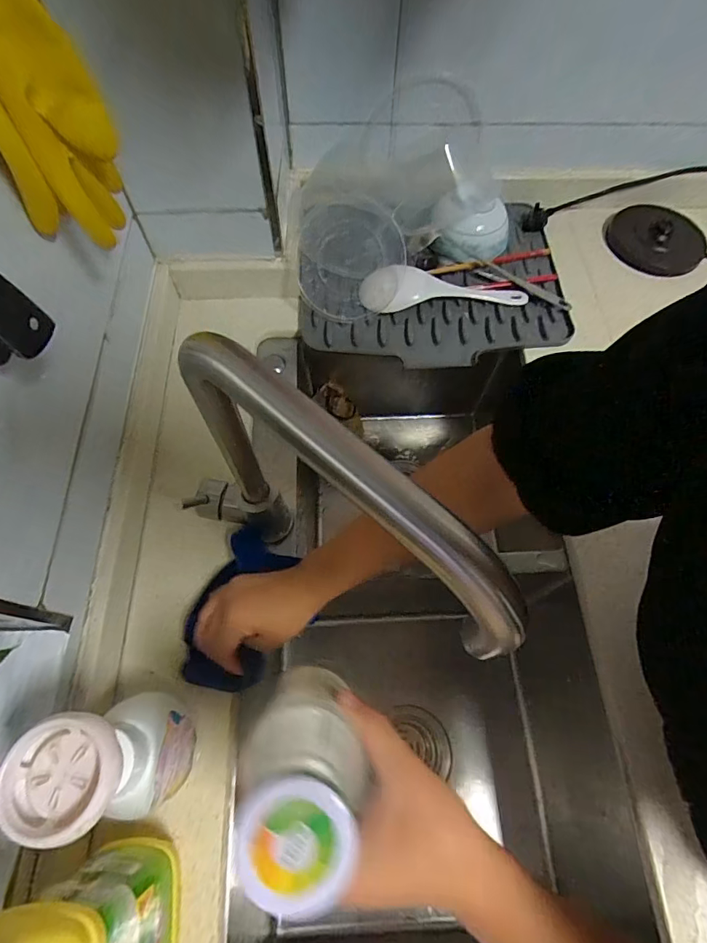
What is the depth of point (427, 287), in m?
0.609
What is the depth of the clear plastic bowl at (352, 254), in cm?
60.7
